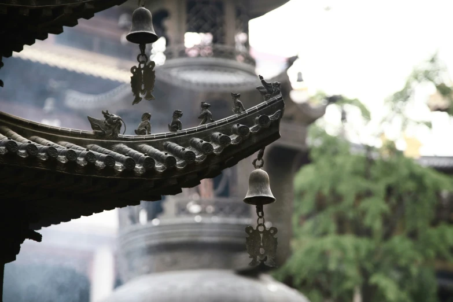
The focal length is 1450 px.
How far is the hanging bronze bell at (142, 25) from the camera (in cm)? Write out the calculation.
Edge pixels: (142, 6), (142, 44)
Actual span ≈ 27.8 cm
Span in the image = 44 - 6 = 38 px
Distance from the camera = focal length × actual span / span in the image = 1450 × 27.8 / 38 = 1060.8 cm
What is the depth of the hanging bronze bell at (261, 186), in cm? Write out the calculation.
Edge pixels: (259, 168), (259, 205)
Actual span ≈ 27.3 cm
Span in the image = 205 - 168 = 37 px
Distance from the camera = focal length × actual span / span in the image = 1450 × 27.3 / 37 = 1069.9 cm
